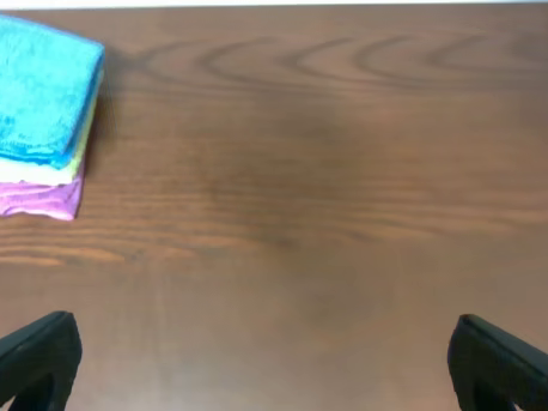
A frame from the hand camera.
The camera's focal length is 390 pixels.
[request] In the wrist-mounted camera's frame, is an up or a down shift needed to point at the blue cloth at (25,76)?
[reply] up
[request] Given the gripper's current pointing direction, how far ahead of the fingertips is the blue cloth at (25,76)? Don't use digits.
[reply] twelve inches
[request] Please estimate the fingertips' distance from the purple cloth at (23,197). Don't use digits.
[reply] fifteen inches
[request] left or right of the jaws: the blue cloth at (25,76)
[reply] left
